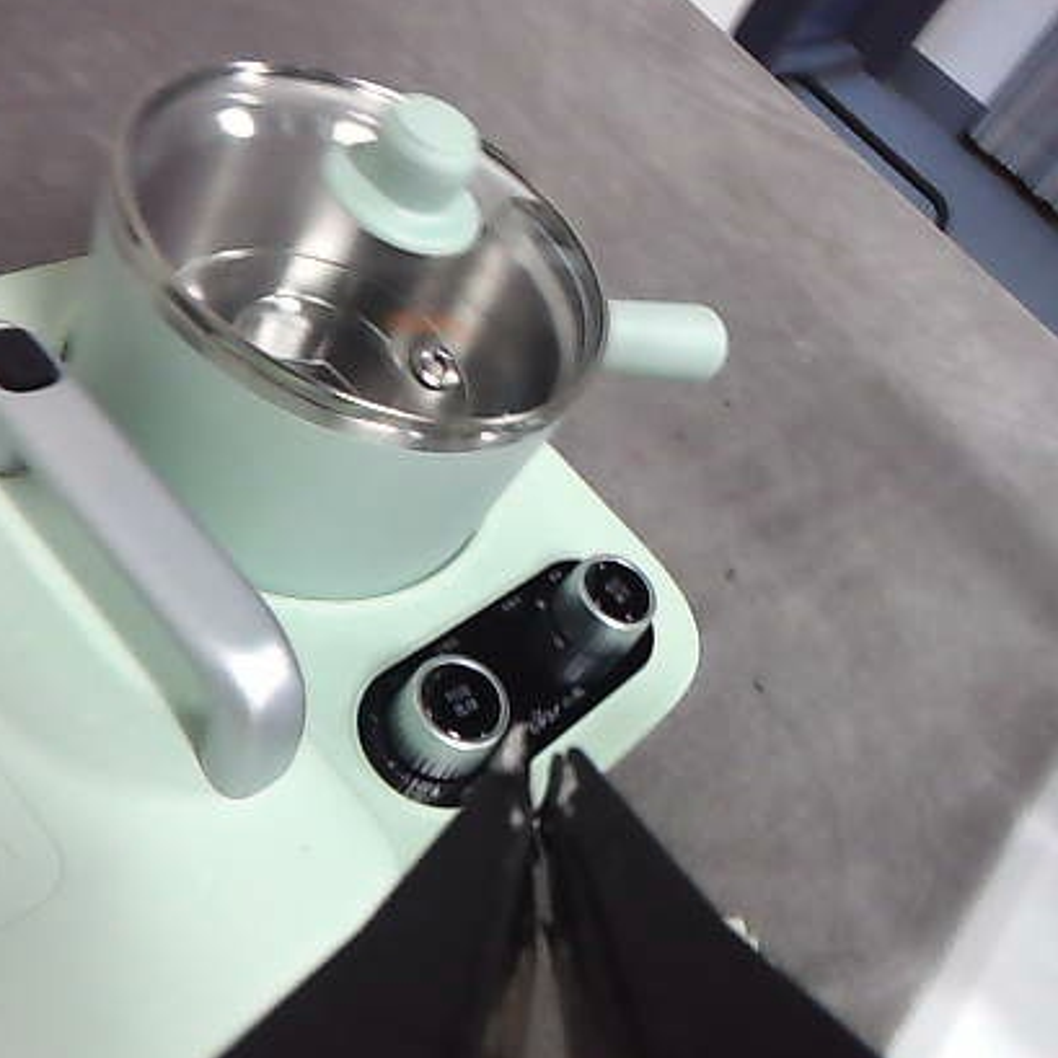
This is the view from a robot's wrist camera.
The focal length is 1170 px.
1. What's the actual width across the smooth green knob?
0.042 m
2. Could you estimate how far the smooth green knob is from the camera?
0.333 m
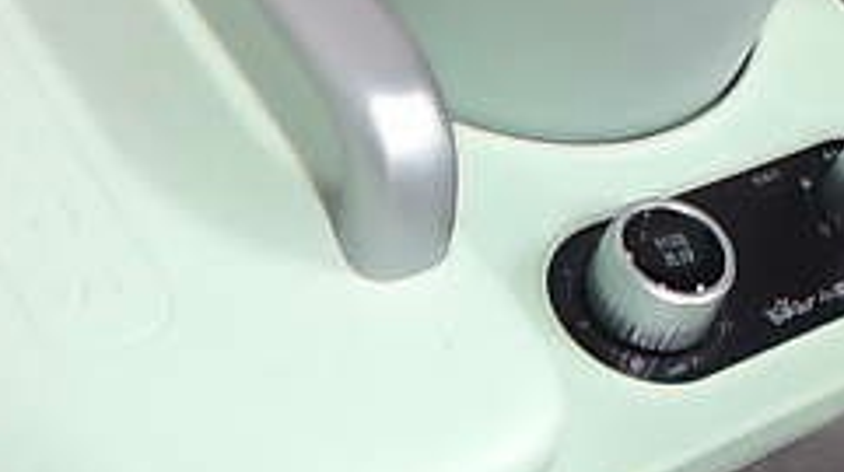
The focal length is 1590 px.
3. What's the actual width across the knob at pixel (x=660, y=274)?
0.032 m
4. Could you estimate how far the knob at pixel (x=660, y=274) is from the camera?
0.376 m
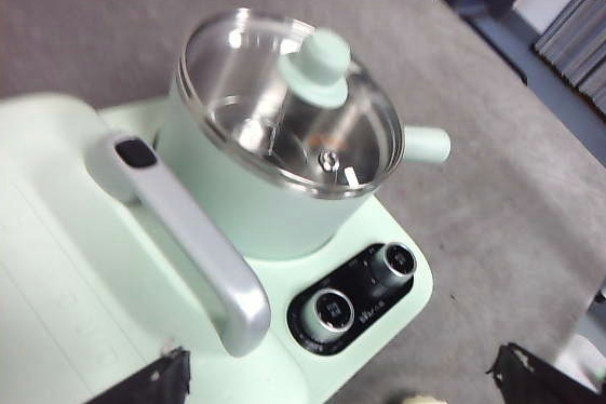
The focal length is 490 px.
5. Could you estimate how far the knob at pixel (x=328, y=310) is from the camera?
0.330 m
